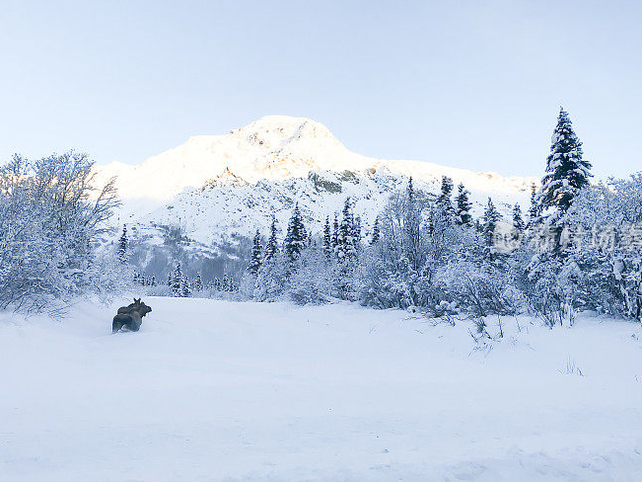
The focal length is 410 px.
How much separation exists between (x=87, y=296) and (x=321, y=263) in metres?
25.6

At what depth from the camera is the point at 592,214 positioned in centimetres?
1523

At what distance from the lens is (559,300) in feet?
53.5

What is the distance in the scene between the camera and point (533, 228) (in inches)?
974

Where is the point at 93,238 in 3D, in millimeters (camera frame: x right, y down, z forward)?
(-11655, -129, 20729)

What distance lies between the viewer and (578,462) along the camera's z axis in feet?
14.9

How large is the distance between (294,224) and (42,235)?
107 ft

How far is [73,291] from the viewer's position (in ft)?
55.1

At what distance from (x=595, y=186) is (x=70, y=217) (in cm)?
2302

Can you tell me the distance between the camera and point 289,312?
2855 cm

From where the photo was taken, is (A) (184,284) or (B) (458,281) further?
(A) (184,284)

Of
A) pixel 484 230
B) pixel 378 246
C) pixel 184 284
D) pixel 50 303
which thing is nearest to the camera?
pixel 50 303

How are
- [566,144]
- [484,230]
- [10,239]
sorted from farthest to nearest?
[484,230]
[566,144]
[10,239]

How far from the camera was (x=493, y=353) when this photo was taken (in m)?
13.5

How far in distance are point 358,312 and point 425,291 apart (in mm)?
4593

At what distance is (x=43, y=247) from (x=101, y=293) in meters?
3.40

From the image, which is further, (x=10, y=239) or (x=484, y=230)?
(x=484, y=230)

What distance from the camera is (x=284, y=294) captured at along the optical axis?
3915 cm

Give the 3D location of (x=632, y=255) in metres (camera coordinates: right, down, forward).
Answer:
(10.66, 0.49, 14.03)

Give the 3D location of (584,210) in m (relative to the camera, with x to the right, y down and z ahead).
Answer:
(10.13, -1.16, 15.74)

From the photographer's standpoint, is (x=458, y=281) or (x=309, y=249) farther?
(x=309, y=249)

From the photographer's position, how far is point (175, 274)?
72.2 metres

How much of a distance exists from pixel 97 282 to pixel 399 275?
53.2 ft
